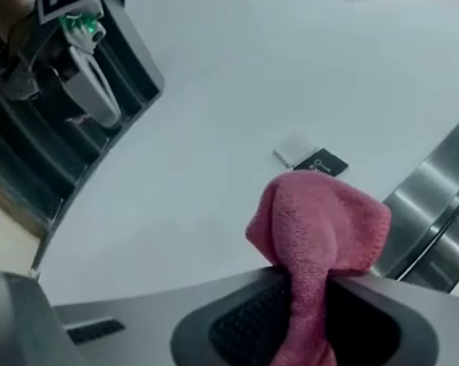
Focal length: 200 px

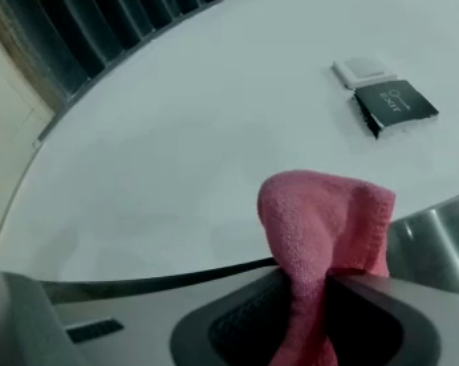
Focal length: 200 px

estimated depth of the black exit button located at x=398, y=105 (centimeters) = 16.8
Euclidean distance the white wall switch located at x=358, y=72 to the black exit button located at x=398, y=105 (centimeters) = 9.6
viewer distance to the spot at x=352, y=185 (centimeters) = 9.8
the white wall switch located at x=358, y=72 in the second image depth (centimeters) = 22.7
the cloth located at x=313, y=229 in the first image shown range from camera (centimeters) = 9.7
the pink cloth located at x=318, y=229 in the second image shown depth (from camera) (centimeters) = 9.7
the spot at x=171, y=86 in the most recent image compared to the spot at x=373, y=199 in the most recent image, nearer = spot at x=373, y=199 in the most recent image
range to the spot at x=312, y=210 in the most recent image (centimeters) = 10.1
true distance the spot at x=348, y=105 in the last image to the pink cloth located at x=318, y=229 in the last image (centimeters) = 19.4
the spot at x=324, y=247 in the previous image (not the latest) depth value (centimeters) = 9.4
